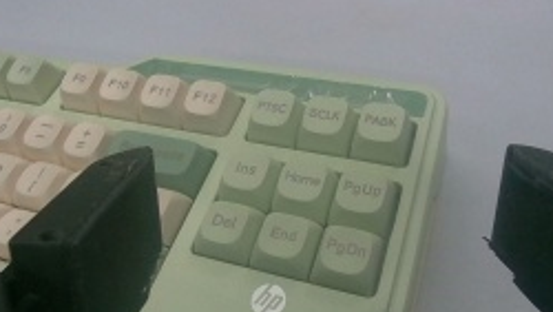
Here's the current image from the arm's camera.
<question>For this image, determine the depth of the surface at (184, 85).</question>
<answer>183 millimeters</answer>
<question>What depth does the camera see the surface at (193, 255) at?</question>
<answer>148 millimeters</answer>
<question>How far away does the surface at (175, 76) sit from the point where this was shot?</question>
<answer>184 millimeters</answer>
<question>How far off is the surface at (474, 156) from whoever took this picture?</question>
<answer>194 millimeters</answer>
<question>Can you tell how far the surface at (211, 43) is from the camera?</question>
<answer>270 millimeters</answer>
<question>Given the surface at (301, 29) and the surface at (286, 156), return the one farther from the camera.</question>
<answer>The surface at (301, 29)</answer>
